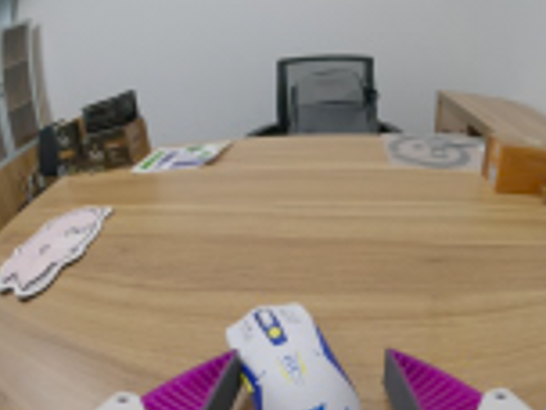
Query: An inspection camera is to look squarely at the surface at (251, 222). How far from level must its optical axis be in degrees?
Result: Roughly 90 degrees
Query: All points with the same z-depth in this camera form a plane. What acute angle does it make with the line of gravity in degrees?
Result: Roughly 28 degrees
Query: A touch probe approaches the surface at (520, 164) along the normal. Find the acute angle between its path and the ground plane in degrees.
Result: Roughly 6 degrees
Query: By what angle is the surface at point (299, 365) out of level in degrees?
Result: Roughly 12 degrees
